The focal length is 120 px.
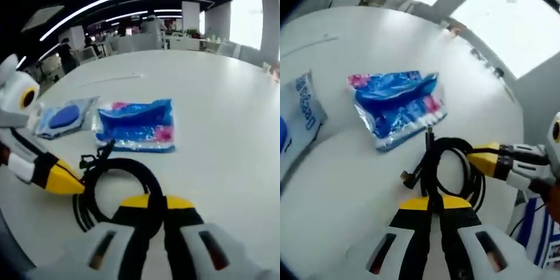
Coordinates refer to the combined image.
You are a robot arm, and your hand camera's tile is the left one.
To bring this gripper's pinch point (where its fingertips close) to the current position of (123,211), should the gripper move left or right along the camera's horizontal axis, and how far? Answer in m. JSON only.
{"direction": "left", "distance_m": 0.042}

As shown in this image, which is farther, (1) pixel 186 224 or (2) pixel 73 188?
(2) pixel 73 188

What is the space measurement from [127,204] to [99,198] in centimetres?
7.2

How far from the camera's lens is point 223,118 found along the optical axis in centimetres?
19.3

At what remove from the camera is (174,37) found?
1929mm

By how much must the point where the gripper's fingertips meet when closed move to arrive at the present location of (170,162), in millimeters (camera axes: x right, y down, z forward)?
(13, -27, 35)

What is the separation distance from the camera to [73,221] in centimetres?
12.4

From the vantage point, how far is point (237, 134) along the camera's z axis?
164 mm

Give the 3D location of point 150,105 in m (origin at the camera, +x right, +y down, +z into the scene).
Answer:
(0.016, -0.052, 0.181)

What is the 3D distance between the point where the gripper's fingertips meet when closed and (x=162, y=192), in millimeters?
13

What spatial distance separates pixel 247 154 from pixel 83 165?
0.796 ft

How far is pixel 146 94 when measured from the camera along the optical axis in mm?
280

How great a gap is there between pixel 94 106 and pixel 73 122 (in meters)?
0.06

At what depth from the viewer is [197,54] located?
0.56 metres

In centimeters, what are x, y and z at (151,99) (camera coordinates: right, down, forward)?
(2.4, -9.1, 26.4)

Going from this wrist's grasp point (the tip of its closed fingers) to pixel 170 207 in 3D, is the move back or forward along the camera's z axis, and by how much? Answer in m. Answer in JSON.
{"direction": "back", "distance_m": 0.039}

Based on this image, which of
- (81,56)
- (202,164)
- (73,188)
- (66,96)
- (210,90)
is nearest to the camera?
(73,188)

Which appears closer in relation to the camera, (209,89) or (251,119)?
(251,119)

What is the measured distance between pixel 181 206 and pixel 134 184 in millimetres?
75

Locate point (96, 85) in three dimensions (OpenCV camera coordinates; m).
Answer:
(-0.159, -0.194, 0.390)

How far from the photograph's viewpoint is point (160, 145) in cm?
17.3

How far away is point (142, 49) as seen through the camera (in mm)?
999

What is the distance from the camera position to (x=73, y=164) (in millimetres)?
186

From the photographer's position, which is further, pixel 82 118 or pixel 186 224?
pixel 82 118

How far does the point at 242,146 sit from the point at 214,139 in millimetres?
53

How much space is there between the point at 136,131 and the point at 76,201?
0.14 metres

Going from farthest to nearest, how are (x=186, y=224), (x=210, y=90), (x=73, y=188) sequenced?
(x=210, y=90)
(x=73, y=188)
(x=186, y=224)
